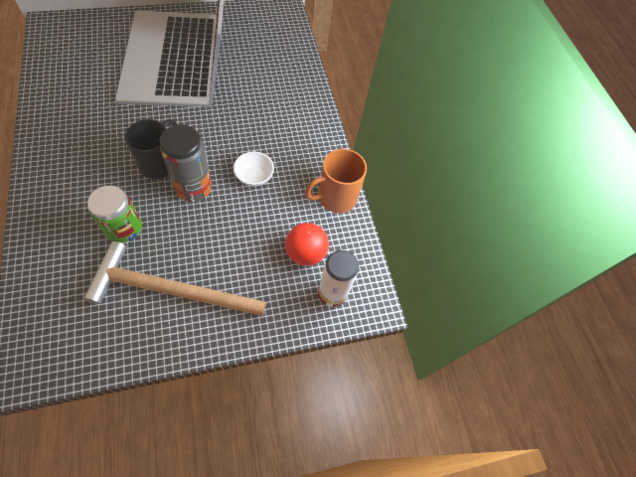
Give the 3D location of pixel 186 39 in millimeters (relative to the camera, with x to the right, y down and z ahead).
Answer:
(-316, -479, 1052)

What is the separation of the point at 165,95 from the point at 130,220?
0.34 meters

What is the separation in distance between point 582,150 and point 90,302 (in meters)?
0.84

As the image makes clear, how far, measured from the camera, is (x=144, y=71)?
0.99 metres

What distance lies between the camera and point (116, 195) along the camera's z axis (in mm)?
742

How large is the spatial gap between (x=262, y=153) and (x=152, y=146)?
0.23m

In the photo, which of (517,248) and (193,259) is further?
(517,248)

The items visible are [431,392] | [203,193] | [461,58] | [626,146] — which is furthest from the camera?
[431,392]

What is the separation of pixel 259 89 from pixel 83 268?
54.2 cm

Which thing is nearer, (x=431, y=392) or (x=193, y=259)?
(x=193, y=259)

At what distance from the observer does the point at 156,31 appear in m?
1.06

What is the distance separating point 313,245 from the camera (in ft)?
2.51

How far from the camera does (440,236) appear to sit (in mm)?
1211

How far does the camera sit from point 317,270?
2.688 ft

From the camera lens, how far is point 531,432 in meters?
1.51

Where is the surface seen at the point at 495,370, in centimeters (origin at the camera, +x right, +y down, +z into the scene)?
(65.0, 48.3, 160.5)

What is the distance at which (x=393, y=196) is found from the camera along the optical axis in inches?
59.72
